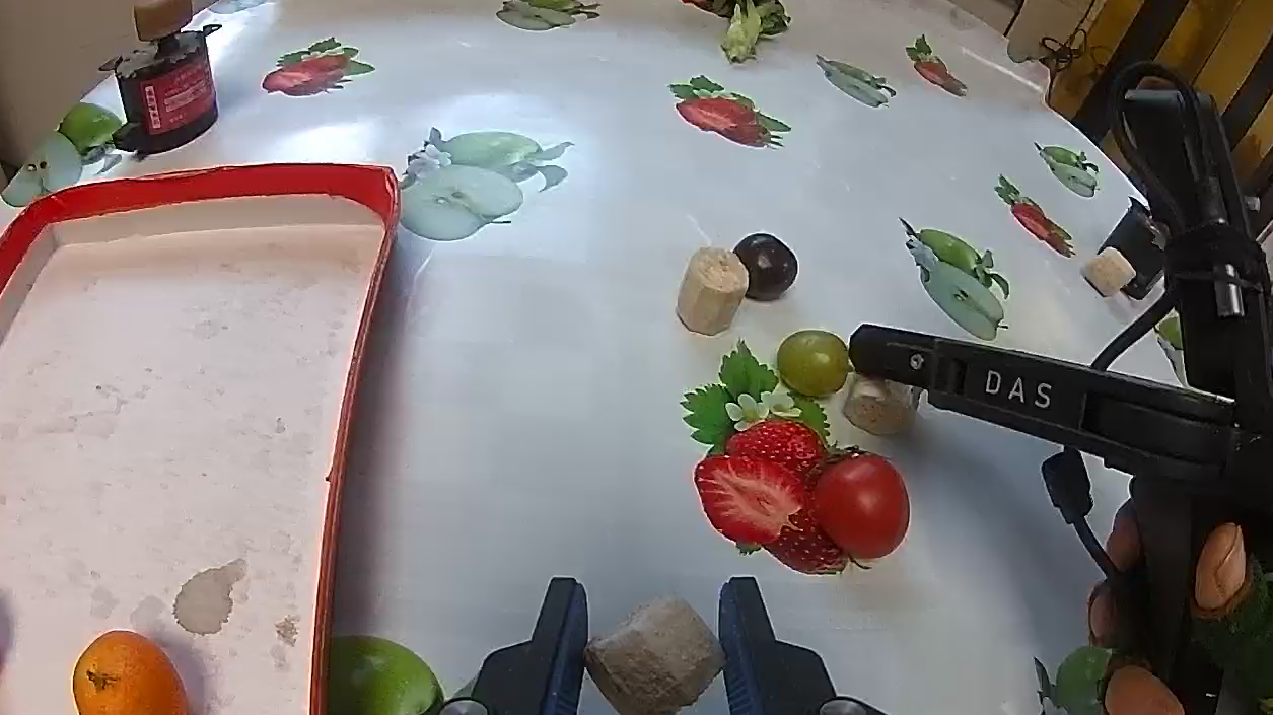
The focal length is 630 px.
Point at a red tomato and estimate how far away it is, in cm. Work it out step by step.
Pixel: (859, 500)
Edges: (829, 537), (898, 473)
Span in the image = sqrt((898 - 829)^2 + (537 - 473)^2) = 94 px
Physical span ≈ 3.1 cm
Distance = focal length * physical span / span in the image = 630 * 3.1 / 94 = 20.8 cm
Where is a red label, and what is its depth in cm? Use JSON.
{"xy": [177, 97], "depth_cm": 22.7}
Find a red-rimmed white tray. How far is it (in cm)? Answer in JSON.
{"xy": [121, 445], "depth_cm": 15.9}
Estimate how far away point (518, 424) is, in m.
0.204
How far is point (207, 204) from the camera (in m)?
0.208
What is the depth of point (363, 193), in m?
0.222
